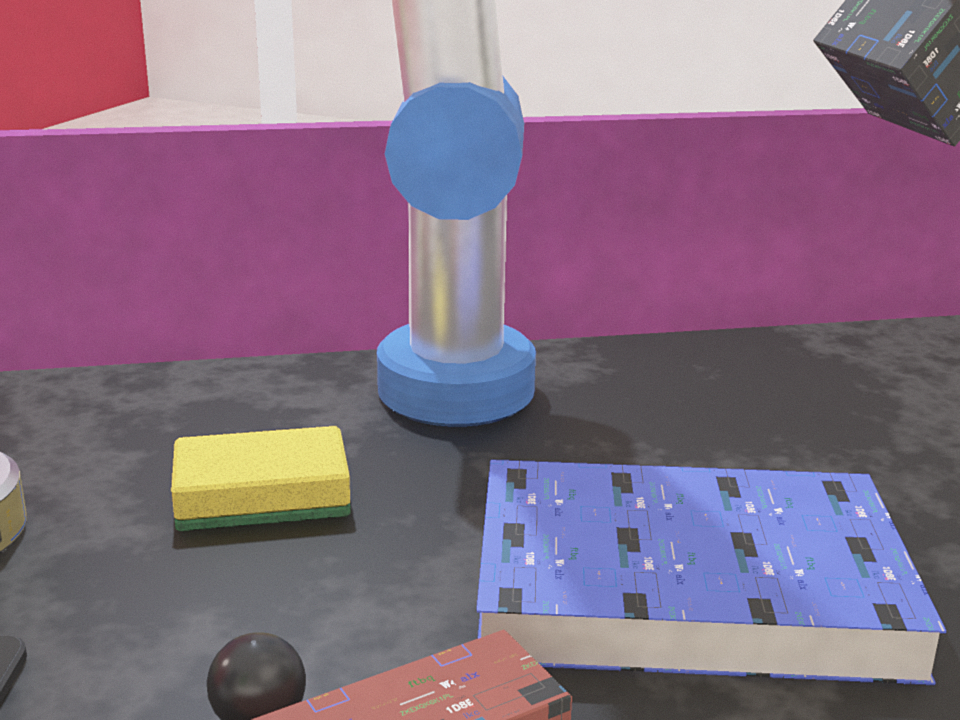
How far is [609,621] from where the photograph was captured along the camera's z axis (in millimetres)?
524

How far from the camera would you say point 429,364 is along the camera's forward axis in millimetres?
746

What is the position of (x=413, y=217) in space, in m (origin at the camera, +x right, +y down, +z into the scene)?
(-0.040, -0.086, 0.726)

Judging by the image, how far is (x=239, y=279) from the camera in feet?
3.264

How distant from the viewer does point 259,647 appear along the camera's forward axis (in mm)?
480

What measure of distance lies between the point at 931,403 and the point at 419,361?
335mm

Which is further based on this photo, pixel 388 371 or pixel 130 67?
pixel 130 67

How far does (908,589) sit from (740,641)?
84 millimetres

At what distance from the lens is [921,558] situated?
2.027 ft

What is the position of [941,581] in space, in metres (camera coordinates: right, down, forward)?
(0.229, 0.110, 0.599)

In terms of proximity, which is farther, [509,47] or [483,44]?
[509,47]

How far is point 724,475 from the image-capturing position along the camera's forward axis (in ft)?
2.088

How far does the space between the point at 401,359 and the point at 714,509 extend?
0.235m

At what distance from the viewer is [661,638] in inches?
20.71

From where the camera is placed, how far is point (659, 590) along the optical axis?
0.539 metres

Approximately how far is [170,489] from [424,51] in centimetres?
28.2

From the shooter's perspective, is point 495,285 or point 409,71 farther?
point 495,285
